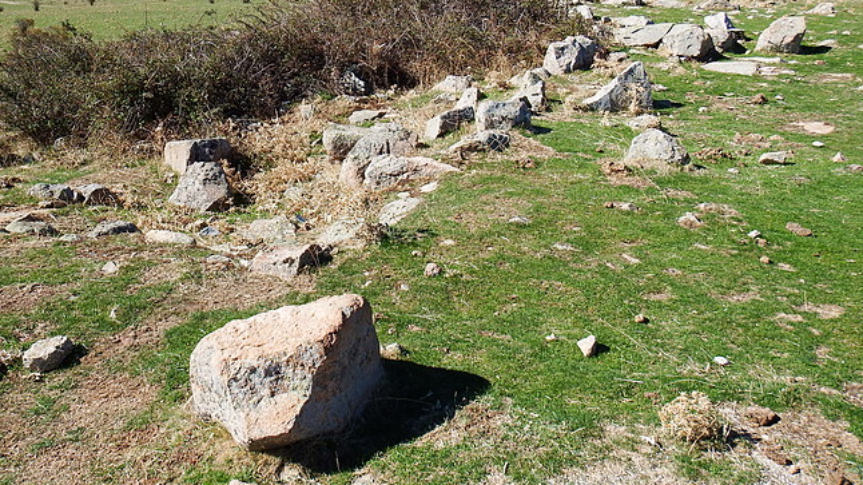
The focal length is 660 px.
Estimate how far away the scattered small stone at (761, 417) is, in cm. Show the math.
Opposite edges: (741, 416), (780, 416)
Real size ≈ 24.7 cm
Size in pixels = 780 - 741 = 39 px
Depth = focal length · real size / size in pixels = 660 · 24.7 / 39 = 418.0 cm
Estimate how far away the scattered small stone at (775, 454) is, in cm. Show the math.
Opposite edges: (764, 447), (792, 464)
Real size ≈ 19.9 cm
Size in pixels = √((792 - 764)² + (464 - 447)²) = 33 px
Depth = focal length · real size / size in pixels = 660 · 19.9 / 33 = 398.0 cm
